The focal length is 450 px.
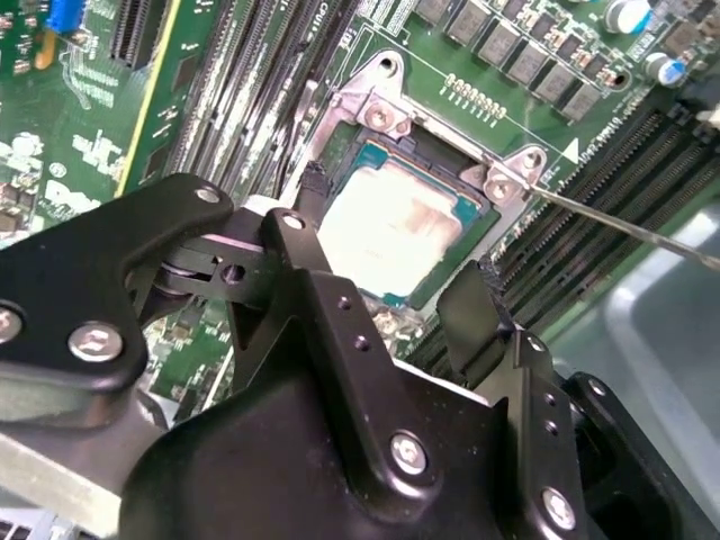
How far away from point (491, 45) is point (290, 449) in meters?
0.115

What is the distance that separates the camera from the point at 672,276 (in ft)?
0.522

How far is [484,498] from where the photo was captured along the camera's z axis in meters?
0.069

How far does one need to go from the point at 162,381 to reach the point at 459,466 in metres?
0.186

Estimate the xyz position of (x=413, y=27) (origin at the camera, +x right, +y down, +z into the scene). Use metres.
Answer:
(0.016, -0.068, 0.126)

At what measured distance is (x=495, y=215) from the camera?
158 mm

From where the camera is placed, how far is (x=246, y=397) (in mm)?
66

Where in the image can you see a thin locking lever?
(629, 232)

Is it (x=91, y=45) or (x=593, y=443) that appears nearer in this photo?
(x=593, y=443)

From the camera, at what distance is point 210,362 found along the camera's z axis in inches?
8.22

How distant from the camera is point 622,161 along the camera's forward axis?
0.144 metres

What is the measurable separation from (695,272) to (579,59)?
0.276ft

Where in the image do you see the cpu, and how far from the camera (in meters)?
(398, 232), 0.155 meters

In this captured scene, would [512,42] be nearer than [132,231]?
No

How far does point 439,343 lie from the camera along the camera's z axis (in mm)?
193

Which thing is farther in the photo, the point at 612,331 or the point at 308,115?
the point at 612,331

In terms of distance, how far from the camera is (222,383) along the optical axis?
0.707ft

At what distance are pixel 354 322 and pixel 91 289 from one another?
0.042 metres

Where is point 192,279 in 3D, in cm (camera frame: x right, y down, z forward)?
(-3.6, 0.3, 9.6)
